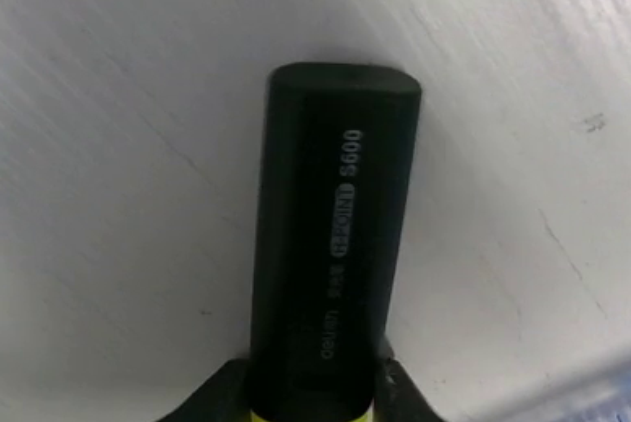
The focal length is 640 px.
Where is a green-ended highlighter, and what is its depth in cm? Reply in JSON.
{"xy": [339, 119], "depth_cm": 9.9}
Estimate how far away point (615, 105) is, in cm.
10.7
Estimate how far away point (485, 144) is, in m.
0.112
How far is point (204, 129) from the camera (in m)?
0.109
